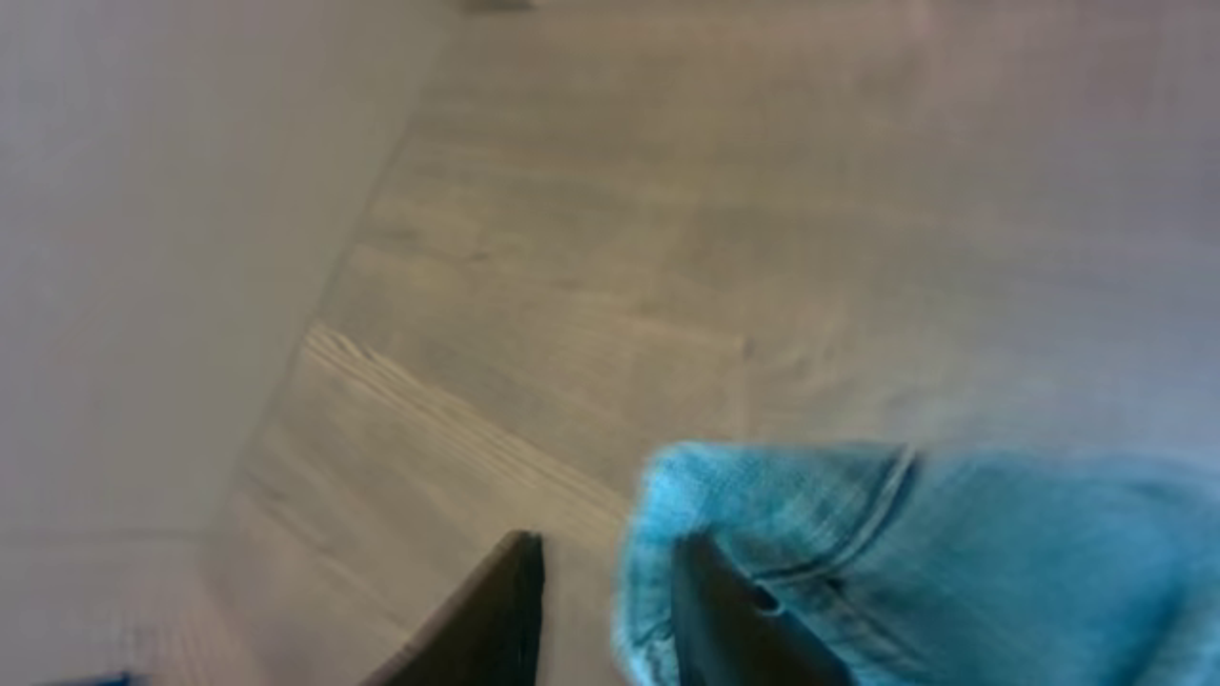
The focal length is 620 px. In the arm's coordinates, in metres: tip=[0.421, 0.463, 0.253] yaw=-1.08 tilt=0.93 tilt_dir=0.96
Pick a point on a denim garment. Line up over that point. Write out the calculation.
Denim garment: at (896, 553)
Where the gripper would land: (874, 575)
Offset right in the image ≈ 0.011 m
Offset up in the image ≈ 0.010 m
Image right, in the arm's axes = (cos(yaw), sin(yaw)) = (cos(-1.08), sin(-1.08)) = (0.471, -0.882)
Image up, in the arm's axes = (-sin(yaw), cos(yaw)) = (0.882, 0.471)
Move = offset right × image right + offset up × image up = 0.011 × (0.471, -0.882) + 0.010 × (0.882, 0.471) = (0.014, -0.005) m
New position = tip + move = (0.421, 0.463) + (0.014, -0.005) = (0.435, 0.458) m
Length of the move = √(0.014² + (-0.005)²) = 0.015 m
Lined up already (within 0.02 m)? 0.015 < 0.02, so yes
